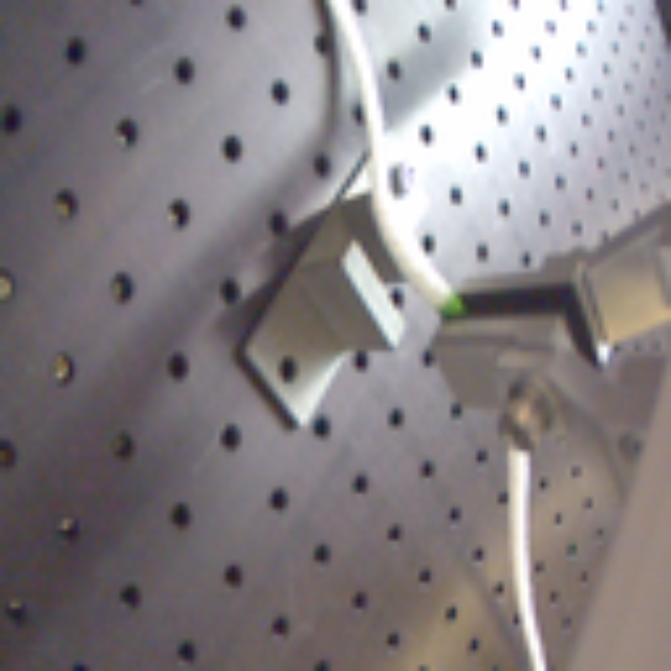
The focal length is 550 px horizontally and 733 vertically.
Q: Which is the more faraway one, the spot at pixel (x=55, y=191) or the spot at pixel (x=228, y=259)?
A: It would be the spot at pixel (x=228, y=259).
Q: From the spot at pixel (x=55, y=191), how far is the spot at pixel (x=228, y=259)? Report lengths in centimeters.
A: Somewhere around 5.6 centimetres.
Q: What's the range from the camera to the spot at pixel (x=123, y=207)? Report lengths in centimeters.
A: Roughly 15.0 centimetres from the viewpoint.
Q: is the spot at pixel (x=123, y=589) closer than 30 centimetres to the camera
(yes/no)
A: yes
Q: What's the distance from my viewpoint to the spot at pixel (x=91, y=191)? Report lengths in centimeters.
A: Depth: 14.5 centimetres.
